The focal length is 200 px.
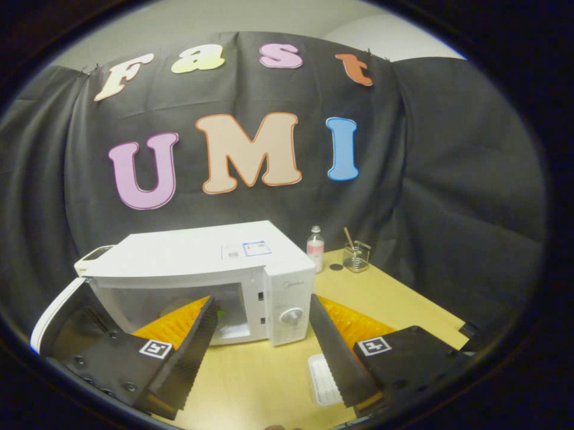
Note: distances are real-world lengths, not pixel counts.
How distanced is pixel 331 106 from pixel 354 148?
9.00 inches

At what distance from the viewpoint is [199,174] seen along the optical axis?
603mm

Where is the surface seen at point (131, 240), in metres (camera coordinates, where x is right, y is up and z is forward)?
(-0.392, -0.074, 0.369)

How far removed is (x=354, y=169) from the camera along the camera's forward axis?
30.69 inches

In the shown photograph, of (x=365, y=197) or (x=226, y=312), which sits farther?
(x=365, y=197)

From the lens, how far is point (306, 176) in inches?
28.51

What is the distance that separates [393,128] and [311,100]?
1.535 feet

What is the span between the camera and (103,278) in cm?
19.3

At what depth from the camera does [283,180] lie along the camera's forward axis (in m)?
0.70

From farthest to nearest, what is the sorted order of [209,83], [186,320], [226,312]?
[209,83] > [226,312] > [186,320]

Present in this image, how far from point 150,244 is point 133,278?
159mm

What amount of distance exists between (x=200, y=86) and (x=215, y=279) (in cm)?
73.4

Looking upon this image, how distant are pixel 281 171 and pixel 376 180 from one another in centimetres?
45.8

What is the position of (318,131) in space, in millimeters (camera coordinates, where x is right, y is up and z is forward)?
(133, 369, 685)

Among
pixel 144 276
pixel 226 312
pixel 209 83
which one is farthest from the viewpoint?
pixel 209 83

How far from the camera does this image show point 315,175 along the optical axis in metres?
0.73

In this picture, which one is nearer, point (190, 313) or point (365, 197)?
point (190, 313)

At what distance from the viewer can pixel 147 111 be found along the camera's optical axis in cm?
46.7

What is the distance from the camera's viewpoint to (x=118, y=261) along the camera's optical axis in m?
0.25

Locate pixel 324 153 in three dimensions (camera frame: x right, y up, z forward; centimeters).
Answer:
(15.6, 27.4, 72.0)

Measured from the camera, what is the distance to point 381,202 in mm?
877

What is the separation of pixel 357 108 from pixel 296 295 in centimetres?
87.3

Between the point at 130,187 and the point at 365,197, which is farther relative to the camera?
the point at 365,197
